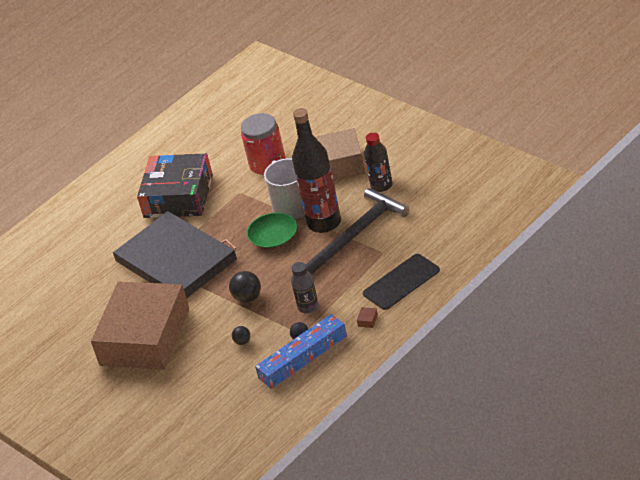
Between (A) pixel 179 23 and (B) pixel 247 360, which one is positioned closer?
(B) pixel 247 360

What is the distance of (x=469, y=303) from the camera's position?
11.089 ft

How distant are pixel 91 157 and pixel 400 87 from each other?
3.282 feet

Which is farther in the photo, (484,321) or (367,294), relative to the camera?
(367,294)

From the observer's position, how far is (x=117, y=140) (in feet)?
18.962

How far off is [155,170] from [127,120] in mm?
1815

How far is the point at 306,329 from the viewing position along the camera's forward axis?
3.658m

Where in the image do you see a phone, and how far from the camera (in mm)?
(401, 281), 3747 mm

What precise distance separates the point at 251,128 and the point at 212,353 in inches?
23.23

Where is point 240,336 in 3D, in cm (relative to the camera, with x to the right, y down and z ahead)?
(-16.1, 19.5, 367.2)

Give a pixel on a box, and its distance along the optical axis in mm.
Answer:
(175, 254), 3899 mm

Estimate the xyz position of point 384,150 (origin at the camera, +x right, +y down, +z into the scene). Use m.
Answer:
(0.139, -0.193, 3.927)

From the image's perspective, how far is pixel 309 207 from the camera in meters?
3.873

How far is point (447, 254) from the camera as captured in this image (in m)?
3.797

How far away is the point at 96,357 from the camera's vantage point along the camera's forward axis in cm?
370.7

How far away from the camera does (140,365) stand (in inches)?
145.32

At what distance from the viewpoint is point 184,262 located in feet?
12.712

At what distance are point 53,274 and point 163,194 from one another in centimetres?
29.7

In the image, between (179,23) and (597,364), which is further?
(179,23)
